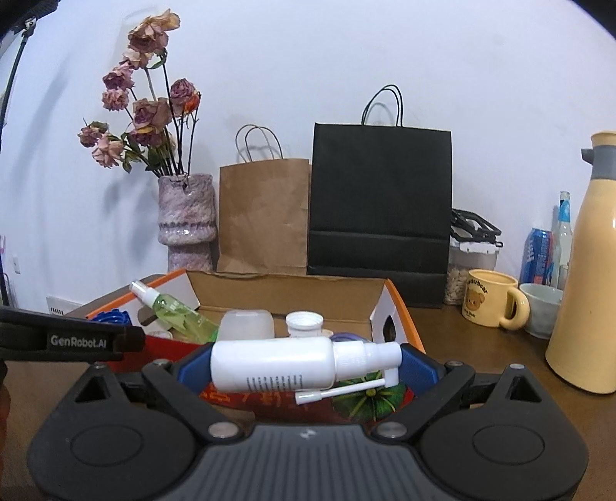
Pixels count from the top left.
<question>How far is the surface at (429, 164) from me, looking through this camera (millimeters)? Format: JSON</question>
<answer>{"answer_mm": 442}</answer>
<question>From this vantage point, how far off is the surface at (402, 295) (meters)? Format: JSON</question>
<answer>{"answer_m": 0.505}</answer>
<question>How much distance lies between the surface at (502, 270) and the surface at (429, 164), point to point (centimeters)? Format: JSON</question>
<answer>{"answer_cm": 33.2}</answer>
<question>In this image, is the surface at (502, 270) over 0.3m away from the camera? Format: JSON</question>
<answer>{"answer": true}</answer>
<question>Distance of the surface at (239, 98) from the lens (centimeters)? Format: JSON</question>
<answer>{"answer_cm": 56.8}</answer>
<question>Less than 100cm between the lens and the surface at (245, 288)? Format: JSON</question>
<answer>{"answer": true}</answer>
